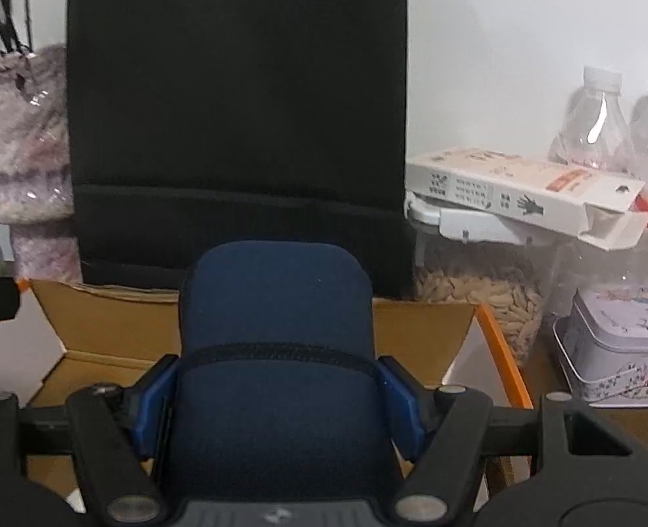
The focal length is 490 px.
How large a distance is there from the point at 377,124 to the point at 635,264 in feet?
0.81

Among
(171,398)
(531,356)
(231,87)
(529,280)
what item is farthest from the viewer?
(531,356)

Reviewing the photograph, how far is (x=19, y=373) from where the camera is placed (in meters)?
0.29

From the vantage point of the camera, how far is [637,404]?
29.7cm

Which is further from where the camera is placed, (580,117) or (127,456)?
(580,117)

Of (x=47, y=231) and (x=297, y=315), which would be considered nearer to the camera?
(x=297, y=315)

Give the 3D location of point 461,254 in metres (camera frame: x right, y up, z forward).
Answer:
(0.094, 0.006, 0.324)

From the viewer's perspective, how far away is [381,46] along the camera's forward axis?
258mm

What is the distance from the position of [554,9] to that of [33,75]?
41.9 cm

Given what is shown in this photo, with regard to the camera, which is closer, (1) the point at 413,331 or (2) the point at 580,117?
(1) the point at 413,331

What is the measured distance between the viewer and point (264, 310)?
0.454 feet

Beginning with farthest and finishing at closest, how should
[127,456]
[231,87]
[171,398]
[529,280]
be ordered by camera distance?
[529,280] → [231,87] → [171,398] → [127,456]

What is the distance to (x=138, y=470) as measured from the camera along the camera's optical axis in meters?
0.07

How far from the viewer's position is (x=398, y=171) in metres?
0.29

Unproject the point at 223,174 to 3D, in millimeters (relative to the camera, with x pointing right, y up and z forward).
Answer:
(-67, 60, 319)

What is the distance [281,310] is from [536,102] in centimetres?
32.8

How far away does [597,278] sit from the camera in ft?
1.14

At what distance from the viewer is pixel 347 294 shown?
0.15 meters

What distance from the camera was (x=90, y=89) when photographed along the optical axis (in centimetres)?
31.1

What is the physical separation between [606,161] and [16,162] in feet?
1.55

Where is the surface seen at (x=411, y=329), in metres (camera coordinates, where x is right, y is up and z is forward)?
(0.056, -0.042, 0.310)

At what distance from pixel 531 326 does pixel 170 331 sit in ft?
0.84

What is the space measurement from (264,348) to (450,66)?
1.066 feet
